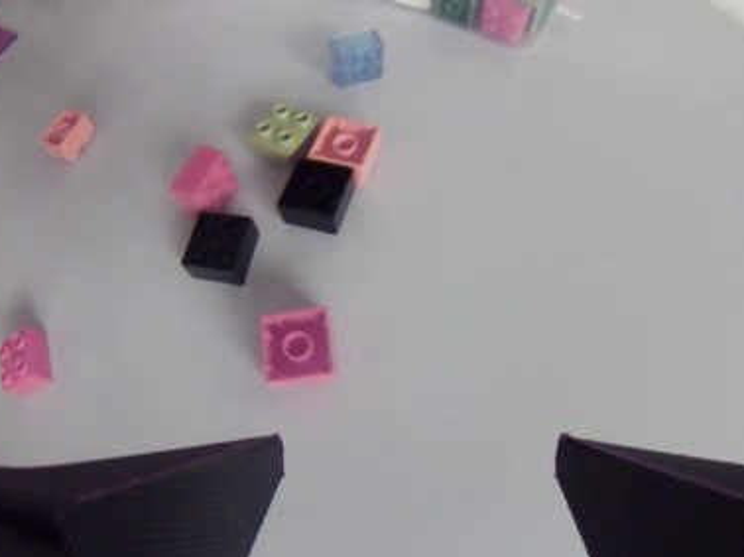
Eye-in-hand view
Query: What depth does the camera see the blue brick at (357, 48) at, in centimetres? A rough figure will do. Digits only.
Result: 24
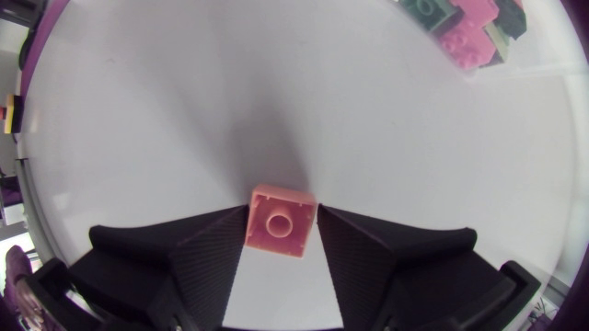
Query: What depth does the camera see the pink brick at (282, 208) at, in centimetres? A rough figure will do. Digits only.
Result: 12
